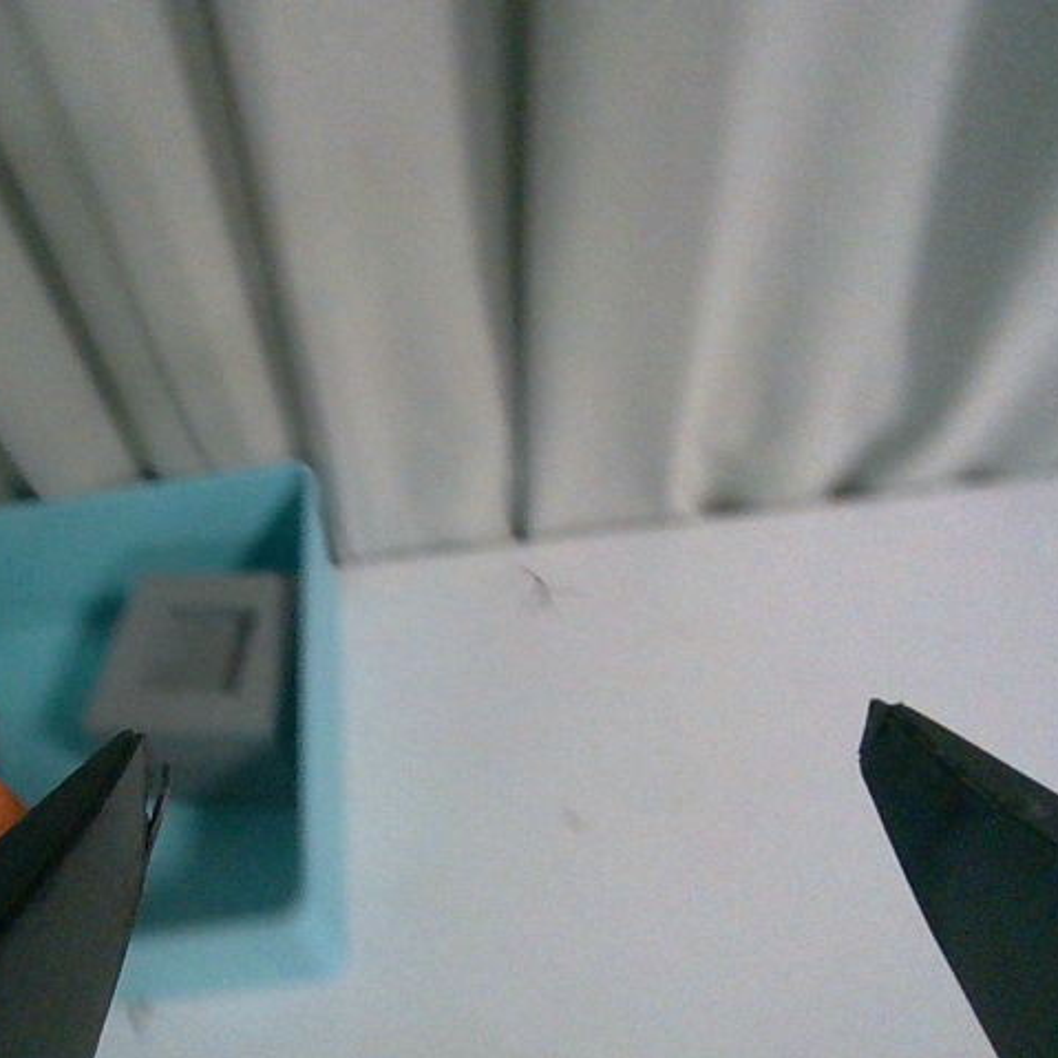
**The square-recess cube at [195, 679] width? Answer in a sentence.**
To grasp the square-recess cube at [195, 679], the gripper must open about 8.9 centimetres.

